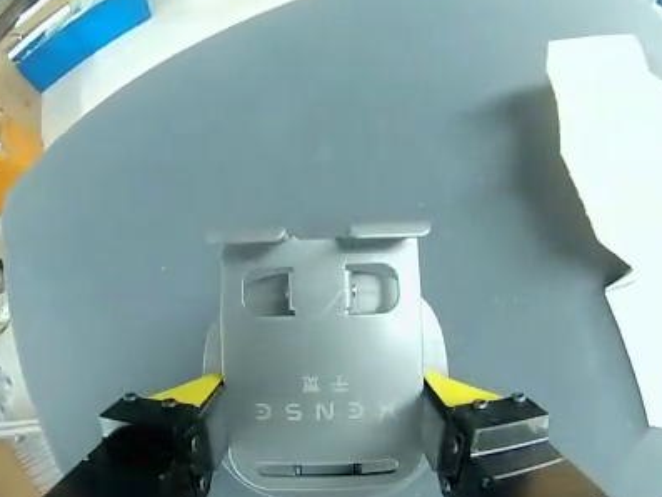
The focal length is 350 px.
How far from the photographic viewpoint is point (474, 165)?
10.11 inches

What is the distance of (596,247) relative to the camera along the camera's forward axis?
23.2 centimetres

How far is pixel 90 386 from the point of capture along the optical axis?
8.69 inches

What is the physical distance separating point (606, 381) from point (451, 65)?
1.018 ft

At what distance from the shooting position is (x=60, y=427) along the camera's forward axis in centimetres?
20.9

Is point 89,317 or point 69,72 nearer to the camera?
point 89,317

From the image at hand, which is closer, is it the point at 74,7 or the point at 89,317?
the point at 89,317

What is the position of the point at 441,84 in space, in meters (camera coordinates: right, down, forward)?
(0.100, -0.148, 0.282)

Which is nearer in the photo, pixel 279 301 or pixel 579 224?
pixel 279 301

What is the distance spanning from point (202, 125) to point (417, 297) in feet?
0.834

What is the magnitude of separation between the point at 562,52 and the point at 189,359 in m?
0.360

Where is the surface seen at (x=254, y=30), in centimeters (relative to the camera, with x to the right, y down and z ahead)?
(-8.0, -23.2, 31.6)

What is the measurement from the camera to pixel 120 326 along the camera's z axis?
23.4cm

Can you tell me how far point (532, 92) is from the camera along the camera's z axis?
0.278 metres

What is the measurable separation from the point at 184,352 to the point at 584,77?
0.374m

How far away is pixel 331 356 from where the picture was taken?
0.103 m

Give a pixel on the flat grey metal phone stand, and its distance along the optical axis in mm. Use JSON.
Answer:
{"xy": [315, 324], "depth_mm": 105}

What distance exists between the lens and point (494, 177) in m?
0.253
